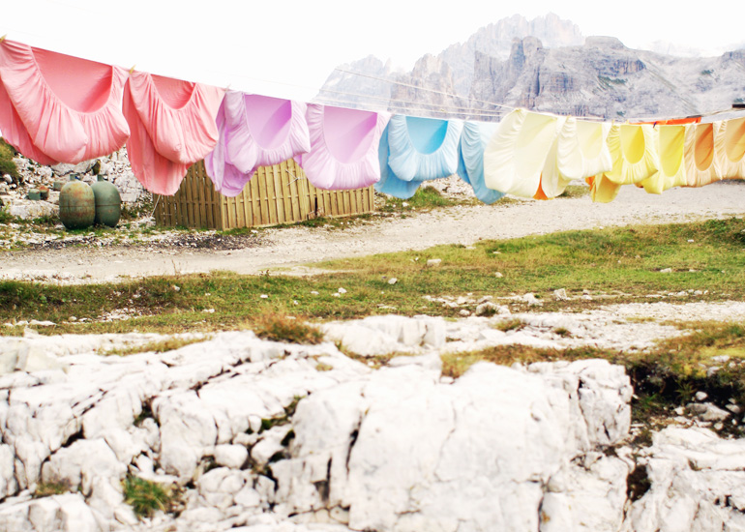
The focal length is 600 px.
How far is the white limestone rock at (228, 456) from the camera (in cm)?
444.9
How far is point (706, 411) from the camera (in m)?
5.379
